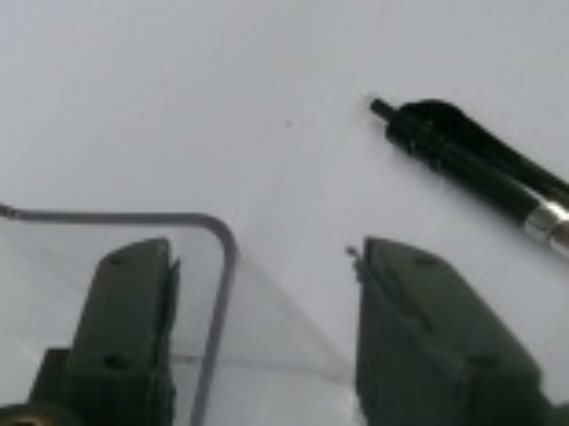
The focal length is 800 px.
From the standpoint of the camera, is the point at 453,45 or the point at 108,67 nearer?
the point at 453,45

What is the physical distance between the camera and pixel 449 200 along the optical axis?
20.2cm

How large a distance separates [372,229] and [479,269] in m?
0.028

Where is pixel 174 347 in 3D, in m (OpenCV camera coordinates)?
(-0.030, 0.036, 0.208)

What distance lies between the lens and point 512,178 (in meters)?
0.189

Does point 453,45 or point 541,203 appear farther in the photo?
point 453,45

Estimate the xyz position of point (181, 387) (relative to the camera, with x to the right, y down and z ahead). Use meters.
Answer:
(-0.027, 0.045, 0.202)

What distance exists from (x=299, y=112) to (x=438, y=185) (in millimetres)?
47

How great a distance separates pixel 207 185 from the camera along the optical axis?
0.227 m

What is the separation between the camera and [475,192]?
0.639 feet

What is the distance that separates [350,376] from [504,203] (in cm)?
5.3

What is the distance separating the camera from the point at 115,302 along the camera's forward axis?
8.9 centimetres

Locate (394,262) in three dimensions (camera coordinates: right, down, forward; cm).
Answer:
(1.4, 0.7, 10.5)

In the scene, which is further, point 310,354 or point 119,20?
point 119,20

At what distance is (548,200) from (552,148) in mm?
20

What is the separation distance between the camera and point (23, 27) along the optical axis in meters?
0.283

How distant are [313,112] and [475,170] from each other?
0.171 feet

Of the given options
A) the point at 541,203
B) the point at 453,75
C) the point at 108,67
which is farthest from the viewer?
the point at 108,67

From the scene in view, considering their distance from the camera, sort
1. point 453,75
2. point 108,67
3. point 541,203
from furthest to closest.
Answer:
point 108,67 > point 453,75 > point 541,203

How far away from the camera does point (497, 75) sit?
212 millimetres

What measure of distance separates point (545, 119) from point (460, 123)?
21 millimetres

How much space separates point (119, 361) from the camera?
0.077 m

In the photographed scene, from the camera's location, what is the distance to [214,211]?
0.222 metres
